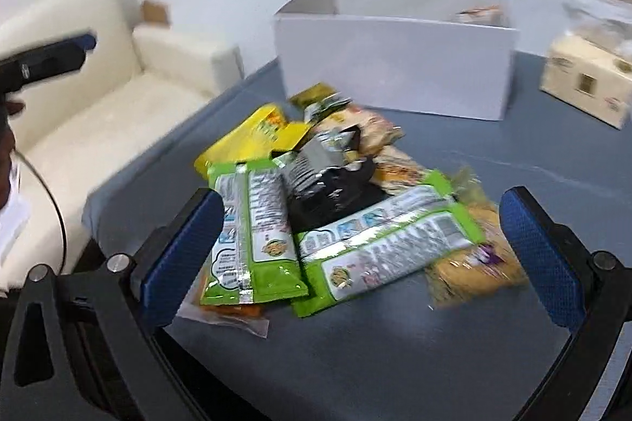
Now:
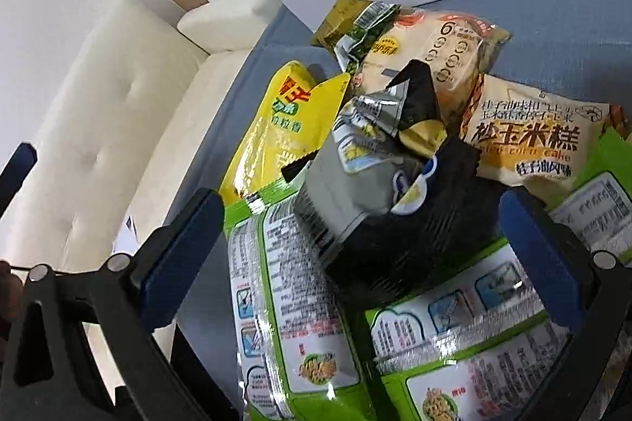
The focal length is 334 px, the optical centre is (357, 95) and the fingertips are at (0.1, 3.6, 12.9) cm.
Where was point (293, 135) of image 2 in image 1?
[272, 141]
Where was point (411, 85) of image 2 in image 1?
[354, 135]
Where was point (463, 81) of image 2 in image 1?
[373, 145]
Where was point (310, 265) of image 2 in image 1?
[280, 198]
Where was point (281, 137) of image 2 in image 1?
[263, 139]
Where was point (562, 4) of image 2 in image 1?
[435, 129]
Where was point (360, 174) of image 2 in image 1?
[333, 152]
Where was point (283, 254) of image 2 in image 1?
[262, 191]
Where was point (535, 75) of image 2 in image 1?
[410, 153]
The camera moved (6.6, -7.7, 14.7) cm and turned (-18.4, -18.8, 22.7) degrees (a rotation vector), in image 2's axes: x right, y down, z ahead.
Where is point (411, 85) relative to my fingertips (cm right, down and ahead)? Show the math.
Match in image 1: (354, 135)
Lens distortion: small
Corrected for the turn = (354, 135) rotated by (18.4, 18.8, -22.7) degrees = (461, 3)
Parallax in y = 3 - 85 = -82 px
Pixels from centre = 3 - 95 = -92 px
Depth = (focal length * move down - pixels from centre * move ahead) / parallax = (334 * (-7.7) - (-92) * 14.7) / (-82) = (-2571.8 - (-1352.4)) / (-82) = -1219.4 / (-82) = 14.9 cm
Right of the camera = (x - centre x) * depth / focal length = (411 - 357) * 14.9 / 334 = 2.4 cm
Down from the camera = (y - centre y) * depth / focal length = (85 - 95) * 14.9 / 334 = -0.4 cm
Offset = (right, down, depth) - fingertips = (2.4, -0.4, 14.9) - (0.1, 3.6, 12.9) = (2.3, -4.0, 2.0) cm
Between the fingers? no
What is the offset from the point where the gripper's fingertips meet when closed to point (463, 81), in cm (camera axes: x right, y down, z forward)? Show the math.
Match in image 1: (373, 145)
Lens distortion: small
Corrected for the turn = (373, 145) rotated by (18.4, 18.8, -22.7) degrees = (485, 4)
Parallax in y = 4 - 81 = -77 px
Pixels from centre = 4 - 95 = -91 px
Depth = (focal length * move down - pixels from centre * move ahead) / parallax = (334 * (-7.7) - (-91) * 14.7) / (-77) = (-2571.8 - (-1337.7)) / (-77) = -1234.1 / (-77) = 16.0 cm
Right of the camera ~ 5.3 cm
Down from the camera ~ -0.7 cm
Offset = (right, down, depth) - fingertips = (5.3, -0.7, 16.0) - (0.1, 3.6, 12.9) = (5.2, -4.3, 3.1) cm
Between the fingers? no
